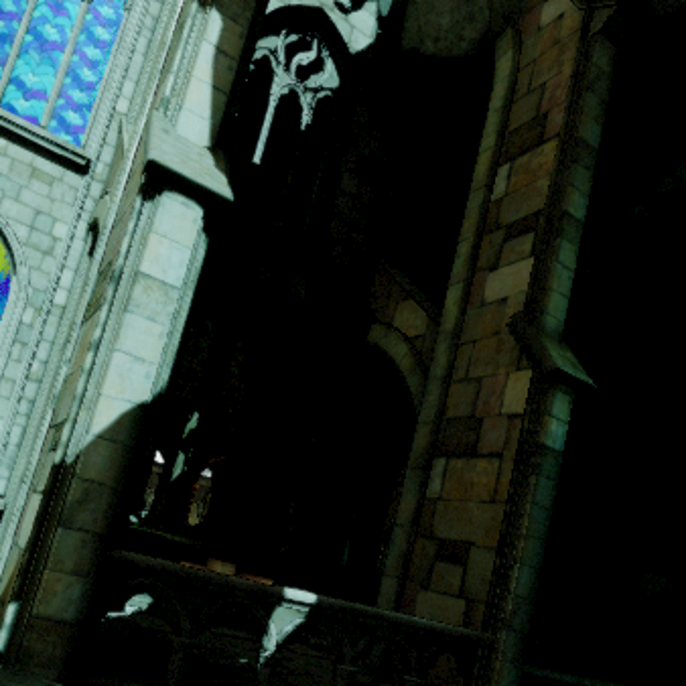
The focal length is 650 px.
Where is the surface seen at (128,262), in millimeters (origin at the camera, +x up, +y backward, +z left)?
(745, -6573, 2153)

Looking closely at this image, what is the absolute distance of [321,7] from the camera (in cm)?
1558

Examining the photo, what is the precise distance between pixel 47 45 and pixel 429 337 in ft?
45.1

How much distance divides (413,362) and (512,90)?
5.19 meters

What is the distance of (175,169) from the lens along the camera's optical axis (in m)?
6.64

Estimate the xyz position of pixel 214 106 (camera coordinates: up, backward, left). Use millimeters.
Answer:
(2540, -7709, 1469)

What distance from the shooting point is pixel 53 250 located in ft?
39.2

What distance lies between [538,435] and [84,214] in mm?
8879

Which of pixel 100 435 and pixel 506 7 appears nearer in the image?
pixel 100 435

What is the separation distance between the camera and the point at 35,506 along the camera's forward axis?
6.50m

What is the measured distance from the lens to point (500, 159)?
12492 mm

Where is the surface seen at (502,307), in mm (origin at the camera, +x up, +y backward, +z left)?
(455, -10781, -2497)

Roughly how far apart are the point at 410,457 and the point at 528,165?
5.24 meters

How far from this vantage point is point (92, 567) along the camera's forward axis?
18.6 ft

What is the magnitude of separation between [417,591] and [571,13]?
10052 millimetres

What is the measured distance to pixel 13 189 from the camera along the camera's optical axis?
11.8 metres

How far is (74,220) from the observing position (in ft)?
39.8

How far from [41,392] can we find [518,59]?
34.5 feet

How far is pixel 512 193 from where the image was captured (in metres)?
11.8
